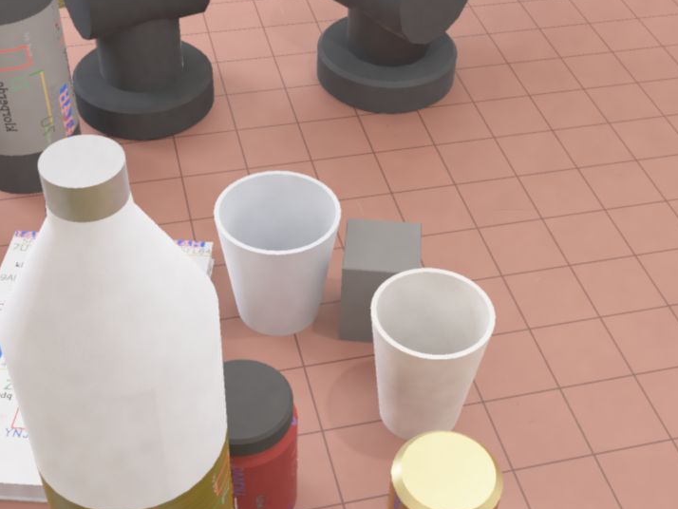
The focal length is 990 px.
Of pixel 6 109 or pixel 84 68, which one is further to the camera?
pixel 84 68

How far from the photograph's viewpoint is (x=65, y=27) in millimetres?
995

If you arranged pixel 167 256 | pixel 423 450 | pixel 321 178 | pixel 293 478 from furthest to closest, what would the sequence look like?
pixel 321 178 > pixel 293 478 > pixel 423 450 > pixel 167 256

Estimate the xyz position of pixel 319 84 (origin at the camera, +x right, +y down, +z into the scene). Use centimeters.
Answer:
(-1.8, -16.1, 93.7)

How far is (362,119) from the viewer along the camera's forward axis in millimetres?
899

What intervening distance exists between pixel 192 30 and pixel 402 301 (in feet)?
1.595

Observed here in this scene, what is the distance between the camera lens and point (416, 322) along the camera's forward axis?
0.645 metres

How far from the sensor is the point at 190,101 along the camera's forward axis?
857mm

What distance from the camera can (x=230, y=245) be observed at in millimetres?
646

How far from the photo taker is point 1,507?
1.961 feet

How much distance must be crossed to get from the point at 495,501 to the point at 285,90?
1.810ft

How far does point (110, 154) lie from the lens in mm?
351

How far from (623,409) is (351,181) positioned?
0.970ft

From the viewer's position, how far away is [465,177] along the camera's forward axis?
33.21 inches

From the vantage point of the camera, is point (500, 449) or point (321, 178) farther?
point (321, 178)

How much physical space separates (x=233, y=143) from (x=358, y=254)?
0.811 ft

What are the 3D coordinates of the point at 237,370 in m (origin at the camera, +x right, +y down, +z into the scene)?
(-0.057, 0.065, 0.555)
